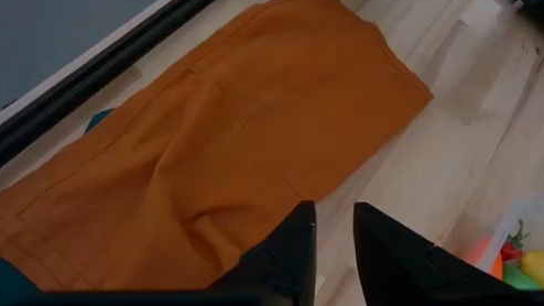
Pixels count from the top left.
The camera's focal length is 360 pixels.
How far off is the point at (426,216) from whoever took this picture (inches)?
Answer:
15.4
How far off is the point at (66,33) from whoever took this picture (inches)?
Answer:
50.9
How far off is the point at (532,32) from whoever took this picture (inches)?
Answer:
20.8
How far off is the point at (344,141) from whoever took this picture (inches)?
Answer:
15.7
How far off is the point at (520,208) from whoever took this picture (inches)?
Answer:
13.4
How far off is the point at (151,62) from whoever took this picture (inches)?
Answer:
15.5
